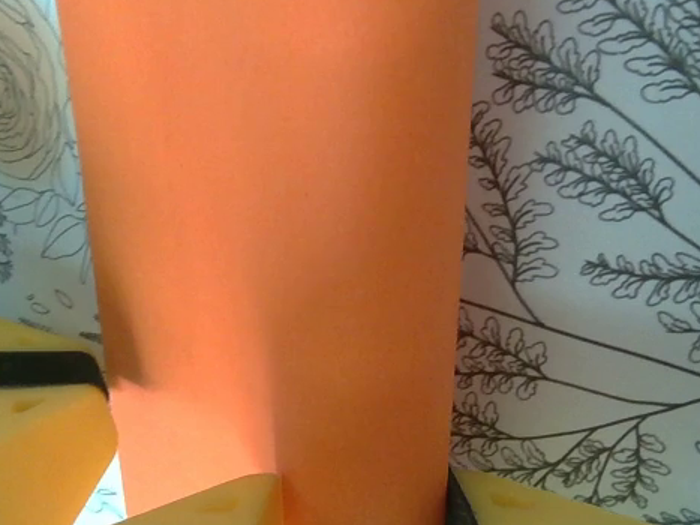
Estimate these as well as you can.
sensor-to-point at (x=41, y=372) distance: 4.7 inches.
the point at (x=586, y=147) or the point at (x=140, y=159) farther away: The point at (x=140, y=159).
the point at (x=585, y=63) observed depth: 2.9 inches.
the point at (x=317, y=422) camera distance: 3.6 inches.
